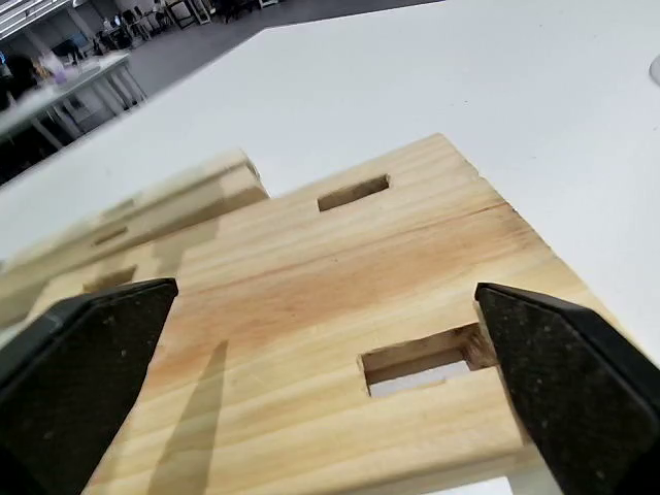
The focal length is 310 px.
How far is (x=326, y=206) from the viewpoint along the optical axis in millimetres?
156

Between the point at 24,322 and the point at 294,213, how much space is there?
7.74 inches

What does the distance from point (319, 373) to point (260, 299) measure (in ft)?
0.133

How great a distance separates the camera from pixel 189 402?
10.2 cm

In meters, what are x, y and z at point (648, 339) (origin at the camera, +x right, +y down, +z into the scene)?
(0.095, 0.022, 0.091)

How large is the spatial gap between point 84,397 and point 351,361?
0.211 feet

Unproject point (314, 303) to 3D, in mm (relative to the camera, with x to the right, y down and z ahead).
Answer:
(-5, 13, 112)

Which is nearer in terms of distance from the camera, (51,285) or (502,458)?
(502,458)

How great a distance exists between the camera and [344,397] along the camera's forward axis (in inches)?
3.48

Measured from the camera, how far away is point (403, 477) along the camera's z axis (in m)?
0.075

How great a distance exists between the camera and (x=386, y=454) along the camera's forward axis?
7.7 centimetres

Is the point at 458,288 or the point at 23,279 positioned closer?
the point at 458,288

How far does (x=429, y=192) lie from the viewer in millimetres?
132

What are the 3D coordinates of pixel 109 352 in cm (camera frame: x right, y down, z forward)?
(-4.9, 1.9, 7.0)

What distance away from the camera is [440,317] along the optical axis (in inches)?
3.81

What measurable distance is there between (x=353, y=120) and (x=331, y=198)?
4.63 inches

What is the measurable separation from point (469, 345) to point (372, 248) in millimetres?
48

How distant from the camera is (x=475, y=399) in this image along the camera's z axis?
0.081 meters

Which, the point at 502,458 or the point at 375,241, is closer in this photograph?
the point at 502,458

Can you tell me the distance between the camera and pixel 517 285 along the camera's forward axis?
0.098 m

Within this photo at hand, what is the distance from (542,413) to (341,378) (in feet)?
0.160

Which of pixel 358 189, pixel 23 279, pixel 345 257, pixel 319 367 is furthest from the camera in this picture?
pixel 23 279

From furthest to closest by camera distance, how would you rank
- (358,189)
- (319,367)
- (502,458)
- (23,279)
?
(23,279) → (358,189) → (319,367) → (502,458)
